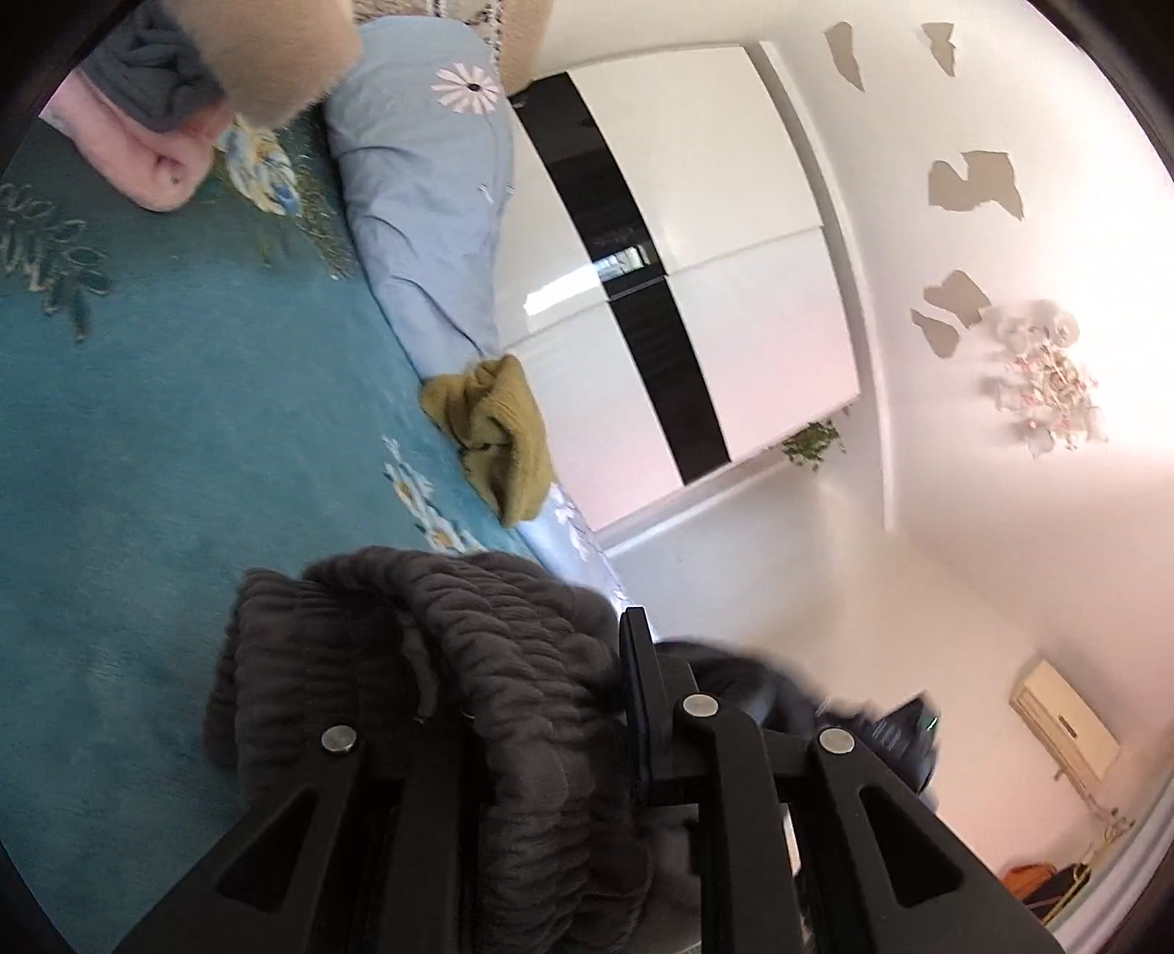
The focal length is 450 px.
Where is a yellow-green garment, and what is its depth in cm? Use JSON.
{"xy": [486, 409], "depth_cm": 51.2}
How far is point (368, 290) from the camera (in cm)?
52.5
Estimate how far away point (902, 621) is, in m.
2.157
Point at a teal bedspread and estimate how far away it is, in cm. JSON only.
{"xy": [230, 419], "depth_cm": 17.4}
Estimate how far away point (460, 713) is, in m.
0.076
